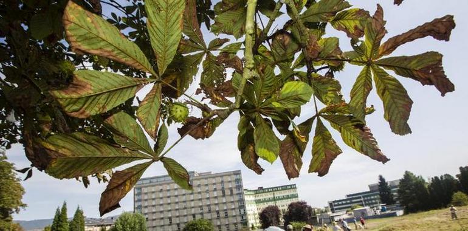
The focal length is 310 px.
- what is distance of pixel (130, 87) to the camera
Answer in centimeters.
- The camera is 49.1 cm from pixel (130, 87).
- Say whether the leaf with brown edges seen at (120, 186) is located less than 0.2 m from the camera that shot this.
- no
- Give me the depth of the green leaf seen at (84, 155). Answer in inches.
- 19.2 in.
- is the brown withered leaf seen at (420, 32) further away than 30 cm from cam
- yes
